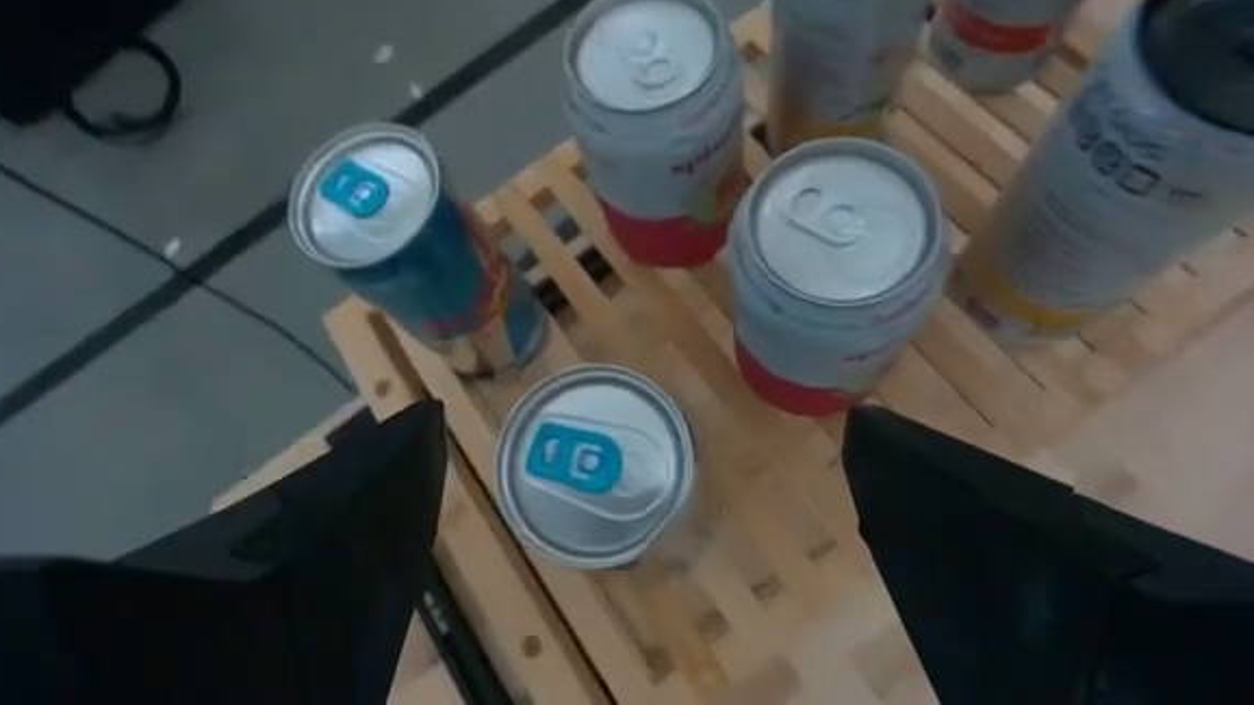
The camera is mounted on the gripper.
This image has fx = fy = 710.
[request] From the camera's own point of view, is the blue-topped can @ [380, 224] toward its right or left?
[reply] left
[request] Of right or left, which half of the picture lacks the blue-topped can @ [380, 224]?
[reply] right
